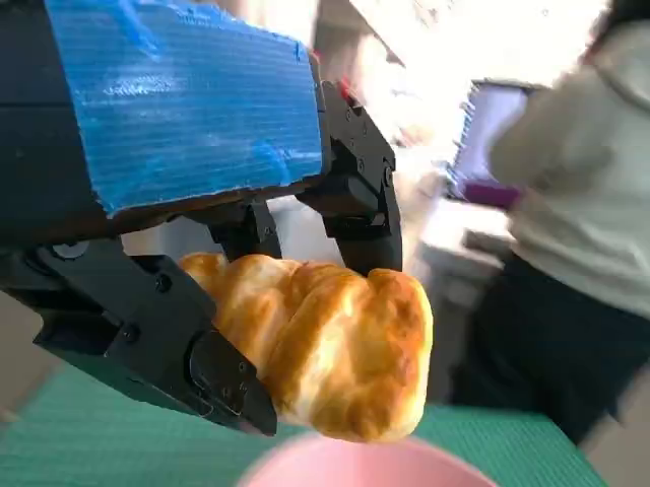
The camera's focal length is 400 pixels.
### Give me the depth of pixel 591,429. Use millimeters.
Looks like 658 millimetres.

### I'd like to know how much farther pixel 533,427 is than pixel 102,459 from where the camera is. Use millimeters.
About 152 millimetres further away.

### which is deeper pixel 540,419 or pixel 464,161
Pixel 464,161 is the farther one.

